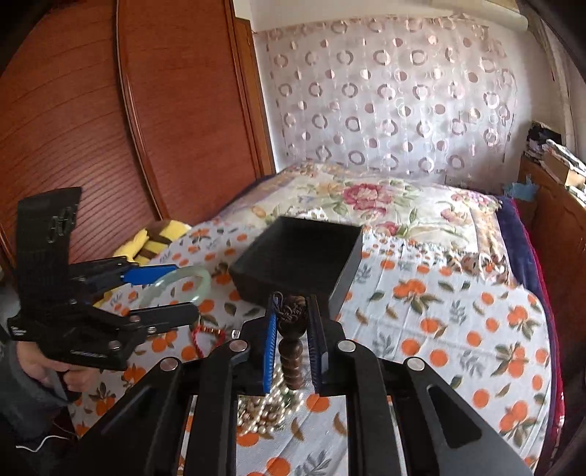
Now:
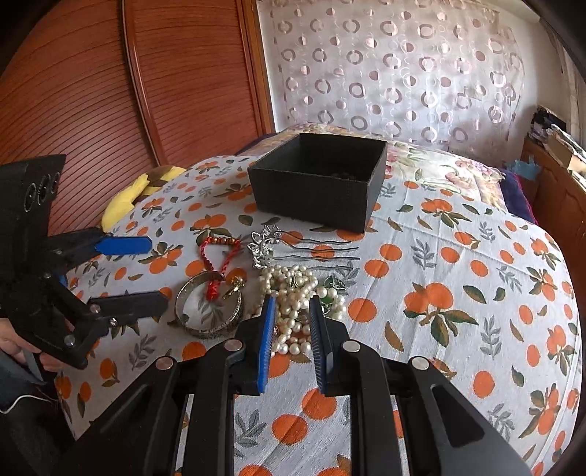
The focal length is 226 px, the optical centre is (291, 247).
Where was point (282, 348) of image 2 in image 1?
[252, 428]
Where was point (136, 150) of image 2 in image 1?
[136, 198]
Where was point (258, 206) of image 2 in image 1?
[241, 296]
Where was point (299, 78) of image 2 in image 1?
[296, 114]
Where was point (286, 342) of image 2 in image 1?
[256, 425]
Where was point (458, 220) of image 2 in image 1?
[428, 304]
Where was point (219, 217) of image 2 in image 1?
[208, 302]
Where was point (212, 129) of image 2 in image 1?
[210, 174]
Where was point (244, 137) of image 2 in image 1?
[242, 180]
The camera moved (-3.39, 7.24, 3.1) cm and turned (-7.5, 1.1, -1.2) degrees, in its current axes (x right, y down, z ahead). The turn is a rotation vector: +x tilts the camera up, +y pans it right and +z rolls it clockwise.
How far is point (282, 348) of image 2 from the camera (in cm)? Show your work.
Same point in image 1: (252, 428)
Lens distortion: too large to triangulate
Depth by eye ≈ 13.6 cm
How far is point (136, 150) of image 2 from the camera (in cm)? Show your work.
Same point in image 1: (136, 198)
Lens distortion: too large to triangulate
Depth by eye ≈ 68.5 cm
